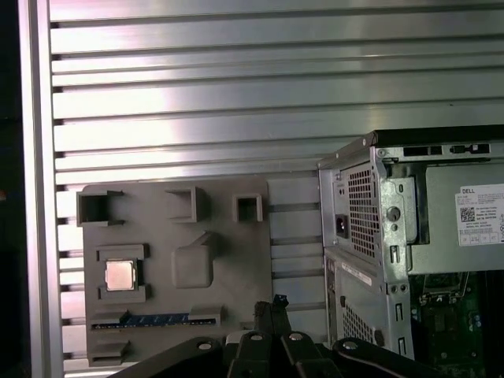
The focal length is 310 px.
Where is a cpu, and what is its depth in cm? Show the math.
Pixel: (120, 274)
Edges: (105, 275), (135, 275)
Size in the image = 135 - 105 = 30 px
Physical size ≈ 3.5 cm
Depth = focal length · physical size / size in the image = 310 · 3.5 / 30 = 36.2 cm
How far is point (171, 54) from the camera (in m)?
0.381
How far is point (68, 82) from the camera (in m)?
0.379
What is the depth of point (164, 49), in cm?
38.2
